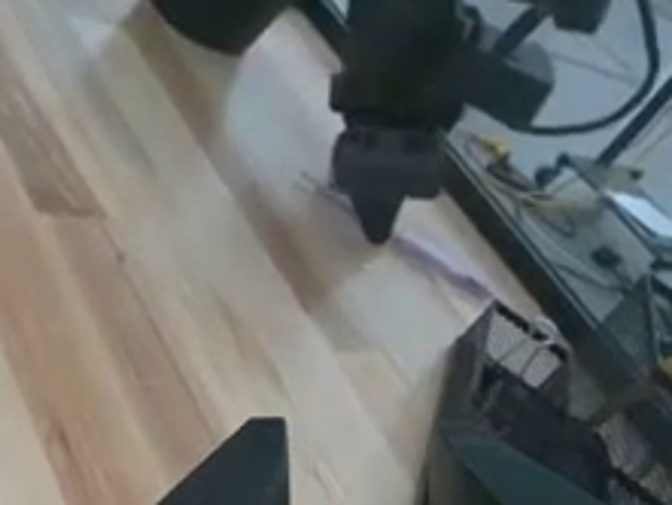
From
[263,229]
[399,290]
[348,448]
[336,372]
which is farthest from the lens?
[399,290]

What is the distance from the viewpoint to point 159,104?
0.58 meters

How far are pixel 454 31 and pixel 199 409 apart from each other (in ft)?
0.79

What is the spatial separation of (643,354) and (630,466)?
0.173ft

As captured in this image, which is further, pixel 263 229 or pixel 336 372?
pixel 263 229

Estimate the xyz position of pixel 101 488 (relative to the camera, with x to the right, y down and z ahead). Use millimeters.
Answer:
(-83, 83, 341)

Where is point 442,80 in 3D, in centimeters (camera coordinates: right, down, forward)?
(5.5, -9.0, 53.1)

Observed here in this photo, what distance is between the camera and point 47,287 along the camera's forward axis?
40.3cm

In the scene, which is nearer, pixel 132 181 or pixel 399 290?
pixel 132 181

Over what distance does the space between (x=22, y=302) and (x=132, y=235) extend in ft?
0.28

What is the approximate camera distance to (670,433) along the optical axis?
454 mm

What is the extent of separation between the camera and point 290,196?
58.8 cm

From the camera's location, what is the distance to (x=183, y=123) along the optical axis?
577 millimetres

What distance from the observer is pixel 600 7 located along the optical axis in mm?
473

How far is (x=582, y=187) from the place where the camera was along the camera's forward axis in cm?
356.7

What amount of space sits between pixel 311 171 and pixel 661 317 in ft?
0.77

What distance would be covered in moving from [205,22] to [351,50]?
181 mm

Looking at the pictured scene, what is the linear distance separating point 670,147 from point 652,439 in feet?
11.17

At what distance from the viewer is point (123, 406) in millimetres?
377

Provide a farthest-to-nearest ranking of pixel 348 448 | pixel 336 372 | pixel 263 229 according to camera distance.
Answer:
pixel 263 229 > pixel 336 372 > pixel 348 448

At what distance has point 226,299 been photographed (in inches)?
18.51

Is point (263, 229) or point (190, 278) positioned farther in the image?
point (263, 229)

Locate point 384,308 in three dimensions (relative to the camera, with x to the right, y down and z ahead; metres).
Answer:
(0.026, 0.031, 0.553)
